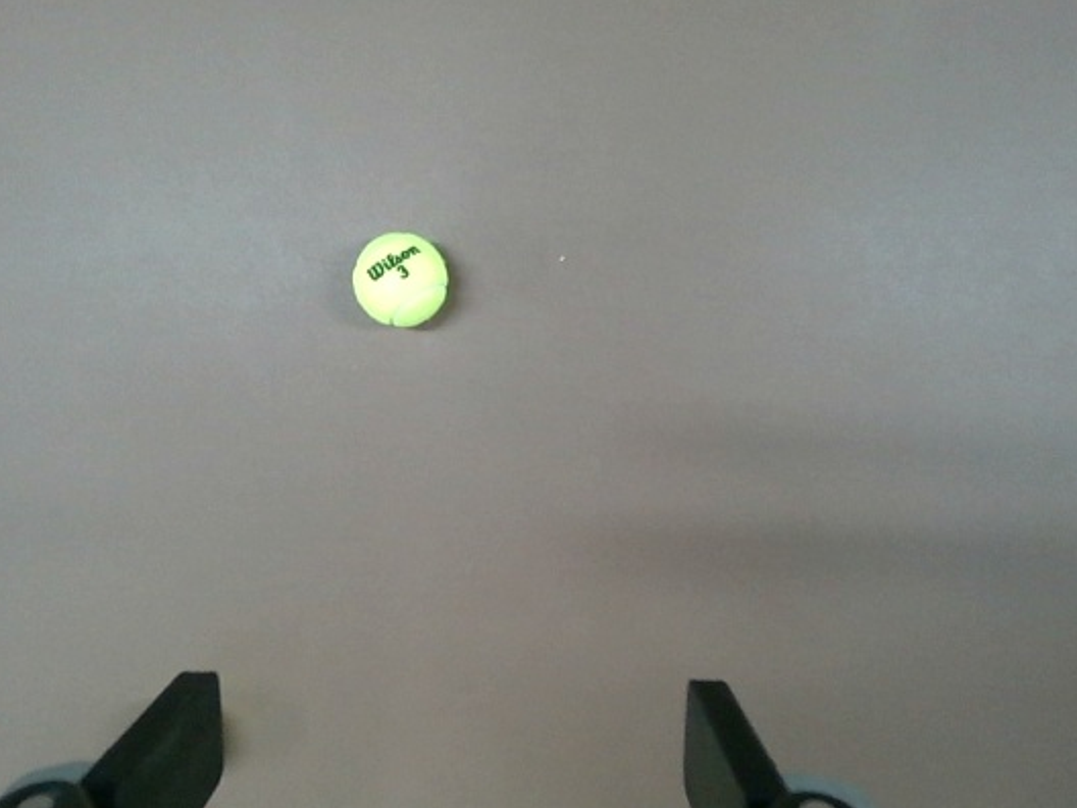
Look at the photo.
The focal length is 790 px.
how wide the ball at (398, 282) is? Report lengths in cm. 7.0cm.
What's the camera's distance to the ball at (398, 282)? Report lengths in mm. 561mm.
